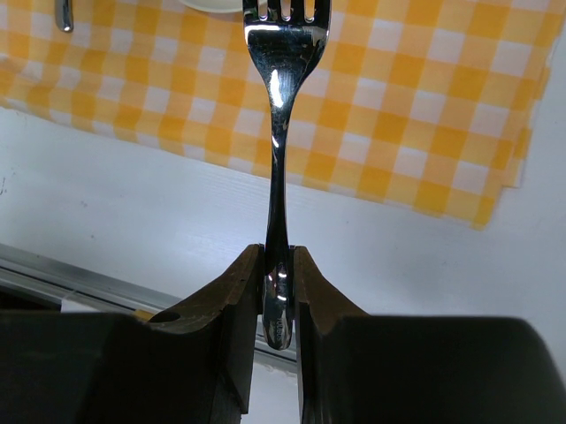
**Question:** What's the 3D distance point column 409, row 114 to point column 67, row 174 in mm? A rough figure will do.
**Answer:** 384 mm.

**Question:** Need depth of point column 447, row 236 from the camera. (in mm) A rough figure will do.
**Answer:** 326 mm.

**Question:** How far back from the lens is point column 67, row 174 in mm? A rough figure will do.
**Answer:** 405 mm.

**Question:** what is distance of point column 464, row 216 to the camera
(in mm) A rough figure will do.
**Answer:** 303 mm.

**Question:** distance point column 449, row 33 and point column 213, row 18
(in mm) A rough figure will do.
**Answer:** 214 mm.

